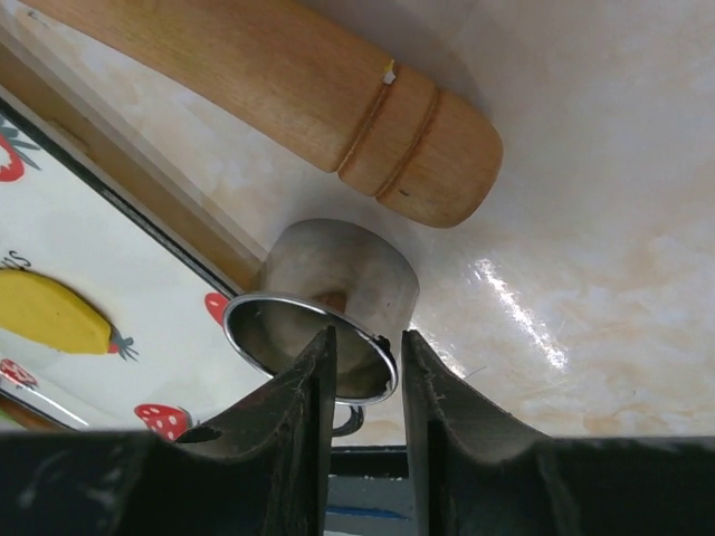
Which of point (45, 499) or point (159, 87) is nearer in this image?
point (45, 499)

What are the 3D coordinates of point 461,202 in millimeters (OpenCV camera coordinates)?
(23, -14, 103)

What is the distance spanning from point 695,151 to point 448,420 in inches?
3.32

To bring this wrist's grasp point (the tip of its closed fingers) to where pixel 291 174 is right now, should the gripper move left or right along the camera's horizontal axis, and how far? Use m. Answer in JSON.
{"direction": "left", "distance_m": 0.025}

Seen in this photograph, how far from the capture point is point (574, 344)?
16.5 centimetres

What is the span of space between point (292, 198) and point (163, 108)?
0.047 metres

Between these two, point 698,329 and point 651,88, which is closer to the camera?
point 651,88

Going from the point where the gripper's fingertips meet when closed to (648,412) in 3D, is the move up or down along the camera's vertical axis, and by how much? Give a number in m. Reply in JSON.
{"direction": "down", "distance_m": 0.035}

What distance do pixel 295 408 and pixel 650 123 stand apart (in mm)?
97

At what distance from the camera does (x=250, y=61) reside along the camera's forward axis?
0.095 meters

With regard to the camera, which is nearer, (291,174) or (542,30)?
(542,30)

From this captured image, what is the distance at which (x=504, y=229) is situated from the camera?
0.139 m

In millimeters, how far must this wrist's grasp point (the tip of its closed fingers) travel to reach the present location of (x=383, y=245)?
31

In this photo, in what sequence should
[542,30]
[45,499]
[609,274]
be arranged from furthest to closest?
[609,274]
[542,30]
[45,499]

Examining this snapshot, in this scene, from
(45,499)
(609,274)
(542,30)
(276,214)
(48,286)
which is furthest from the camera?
(48,286)

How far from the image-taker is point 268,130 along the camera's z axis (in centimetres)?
10.4

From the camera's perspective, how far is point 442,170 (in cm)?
10.0

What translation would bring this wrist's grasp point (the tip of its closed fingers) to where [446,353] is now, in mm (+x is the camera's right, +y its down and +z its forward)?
(33, 13, 47)

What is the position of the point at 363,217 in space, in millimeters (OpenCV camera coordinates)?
(2, -16, 156)

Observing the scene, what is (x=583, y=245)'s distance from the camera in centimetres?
13.4

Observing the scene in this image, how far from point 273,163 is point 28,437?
125 mm

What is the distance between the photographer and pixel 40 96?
160 mm

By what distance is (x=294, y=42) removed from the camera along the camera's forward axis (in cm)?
9.4

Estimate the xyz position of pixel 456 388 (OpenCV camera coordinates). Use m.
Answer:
(0.020, 0.024, 0.096)

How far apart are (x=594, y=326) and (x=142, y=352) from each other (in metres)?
0.258

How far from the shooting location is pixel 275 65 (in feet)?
0.311

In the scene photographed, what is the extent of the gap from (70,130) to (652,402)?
0.751 feet
